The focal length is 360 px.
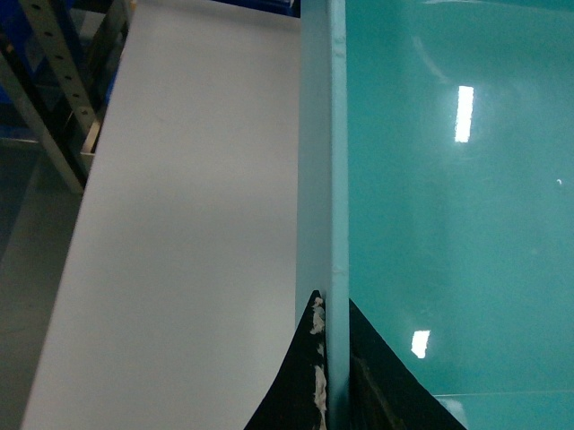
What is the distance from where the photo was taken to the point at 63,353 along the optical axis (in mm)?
313

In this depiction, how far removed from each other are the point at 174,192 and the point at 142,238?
0.197 feet

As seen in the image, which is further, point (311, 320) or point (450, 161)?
point (450, 161)

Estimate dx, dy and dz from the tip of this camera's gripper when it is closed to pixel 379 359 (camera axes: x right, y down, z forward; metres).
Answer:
(0.008, 0.004, -0.030)

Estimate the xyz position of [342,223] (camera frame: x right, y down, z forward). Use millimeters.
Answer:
(10, 0, 77)

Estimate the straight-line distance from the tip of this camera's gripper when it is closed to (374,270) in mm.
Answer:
81

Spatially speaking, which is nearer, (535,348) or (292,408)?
(292,408)

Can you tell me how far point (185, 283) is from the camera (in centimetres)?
34.2

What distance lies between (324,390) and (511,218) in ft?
0.569

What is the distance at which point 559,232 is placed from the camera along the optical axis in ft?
0.656

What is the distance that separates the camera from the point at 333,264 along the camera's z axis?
7.8 cm

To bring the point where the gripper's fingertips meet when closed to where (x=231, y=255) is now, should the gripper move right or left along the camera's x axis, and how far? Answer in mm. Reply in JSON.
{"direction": "left", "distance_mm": 71}

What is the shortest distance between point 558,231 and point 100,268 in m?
0.361

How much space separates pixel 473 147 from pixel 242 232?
236mm

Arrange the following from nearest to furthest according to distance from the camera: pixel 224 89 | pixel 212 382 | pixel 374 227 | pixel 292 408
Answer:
pixel 292 408 → pixel 374 227 → pixel 212 382 → pixel 224 89

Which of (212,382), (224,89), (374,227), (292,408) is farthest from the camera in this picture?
(224,89)

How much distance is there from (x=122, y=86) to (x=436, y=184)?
38.5 centimetres

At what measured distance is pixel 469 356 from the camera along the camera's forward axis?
17.7 centimetres

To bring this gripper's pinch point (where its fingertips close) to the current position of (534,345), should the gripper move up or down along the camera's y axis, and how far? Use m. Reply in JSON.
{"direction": "down", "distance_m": 0.040}

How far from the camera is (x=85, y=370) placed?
310 millimetres

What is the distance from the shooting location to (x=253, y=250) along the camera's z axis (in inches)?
14.42

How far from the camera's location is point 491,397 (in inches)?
6.91

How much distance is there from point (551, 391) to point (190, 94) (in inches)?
16.72

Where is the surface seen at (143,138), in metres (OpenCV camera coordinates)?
(-0.166, -0.095, 0.399)

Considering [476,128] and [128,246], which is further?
[128,246]

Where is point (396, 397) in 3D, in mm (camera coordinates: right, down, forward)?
(18, 30, 63)

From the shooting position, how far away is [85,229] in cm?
35.9
